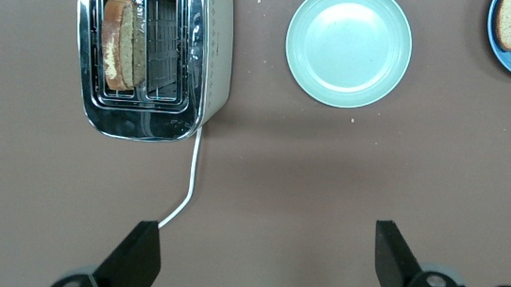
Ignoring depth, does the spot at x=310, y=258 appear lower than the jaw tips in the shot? Yes
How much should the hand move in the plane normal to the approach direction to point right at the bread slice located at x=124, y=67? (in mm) 176 millimeters left; 66 millimeters up
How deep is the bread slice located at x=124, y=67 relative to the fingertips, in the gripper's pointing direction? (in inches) About 9.7 inches
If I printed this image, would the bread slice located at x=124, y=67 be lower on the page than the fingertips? No
